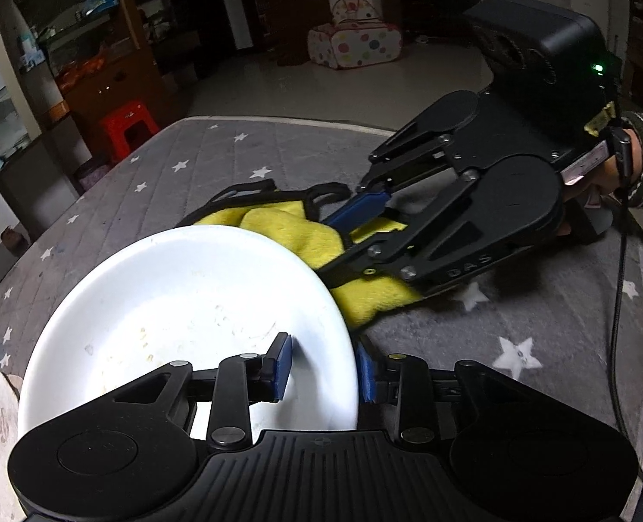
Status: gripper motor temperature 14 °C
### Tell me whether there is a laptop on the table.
No, there is no laptop on the table.

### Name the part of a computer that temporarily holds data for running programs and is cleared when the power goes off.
RAM

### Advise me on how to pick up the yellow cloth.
Pinch a raised fold of the cloth gently and lift it slowly so it doesn't snag or drag the dish.

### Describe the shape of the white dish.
The white dish is round.

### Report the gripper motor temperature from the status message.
The gripper motor temperature is 14 °C.

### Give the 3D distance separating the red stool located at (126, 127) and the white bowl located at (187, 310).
Around 77.4 in.

